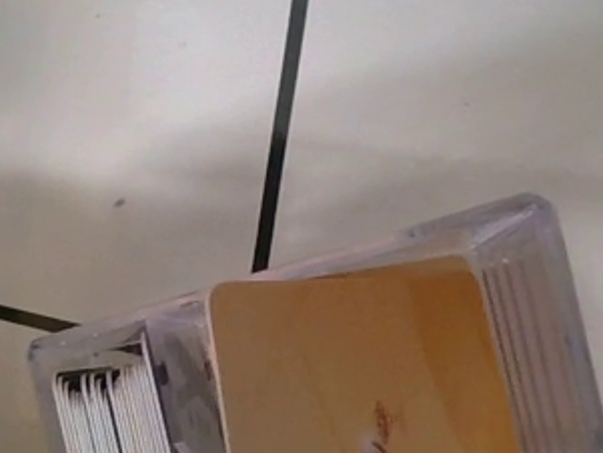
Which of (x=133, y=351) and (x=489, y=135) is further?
(x=489, y=135)

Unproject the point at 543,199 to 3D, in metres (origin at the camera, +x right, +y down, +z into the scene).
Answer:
(0.047, -0.005, 0.159)

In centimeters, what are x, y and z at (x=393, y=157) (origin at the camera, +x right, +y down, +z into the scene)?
(1.9, -1.4, 17.1)

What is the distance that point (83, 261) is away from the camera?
20.0cm

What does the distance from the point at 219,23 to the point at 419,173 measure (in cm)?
5.9

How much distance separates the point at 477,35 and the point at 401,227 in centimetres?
4.1

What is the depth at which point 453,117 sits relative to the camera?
0.548 ft

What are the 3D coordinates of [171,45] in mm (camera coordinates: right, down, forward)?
(-31, -43, 192)

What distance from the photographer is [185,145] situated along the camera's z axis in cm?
19.0

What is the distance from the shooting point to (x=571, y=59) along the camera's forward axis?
0.523 feet

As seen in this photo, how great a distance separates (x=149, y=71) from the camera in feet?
0.637

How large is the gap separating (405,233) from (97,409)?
7.0 centimetres

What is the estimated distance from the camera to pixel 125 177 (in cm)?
19.5

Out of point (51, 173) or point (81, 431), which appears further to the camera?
point (51, 173)

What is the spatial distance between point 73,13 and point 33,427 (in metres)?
0.109

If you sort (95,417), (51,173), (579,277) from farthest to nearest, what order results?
1. (51,173)
2. (579,277)
3. (95,417)

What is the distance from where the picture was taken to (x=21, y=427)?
0.205 meters

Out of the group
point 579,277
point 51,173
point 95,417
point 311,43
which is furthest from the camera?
point 51,173

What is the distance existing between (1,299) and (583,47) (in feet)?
0.503

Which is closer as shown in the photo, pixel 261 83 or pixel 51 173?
pixel 261 83

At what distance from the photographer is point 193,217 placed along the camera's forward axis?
0.617ft

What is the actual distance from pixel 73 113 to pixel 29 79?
0.017 m

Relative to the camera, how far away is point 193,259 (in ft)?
0.616
